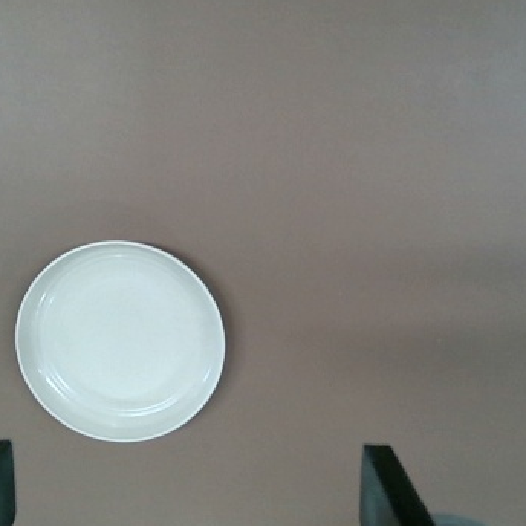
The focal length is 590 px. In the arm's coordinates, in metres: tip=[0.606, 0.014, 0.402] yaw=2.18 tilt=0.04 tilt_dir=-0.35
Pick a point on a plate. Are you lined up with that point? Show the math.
Plate: pixel (121, 327)
Spot straight below the gripper: (228, 247)
Error right in the picture ~ -0.105 m
Error up in the picture ~ -0.078 m
Picture right, in the arm's axes = (cos(yaw), sin(yaw)) = (cos(2.18), sin(2.18)) = (-0.572, 0.820)
Picture up, in the arm's axes = (-sin(yaw), cos(yaw)) = (-0.820, -0.572)
Move = error right * picture right + error up * picture up = -0.105 * (-0.572, 0.820) + (-0.078) * (-0.820, -0.572) = (0.124, -0.041) m
Goal = tip + move = (0.606, 0.014) + (0.124, -0.041) = (0.730, -0.027) m
Distance to move = sqrt(0.124**2 + (-0.041)**2) = 0.131 m
Lined up (within 0.02 m)? 0.131 >= 0.02, so no
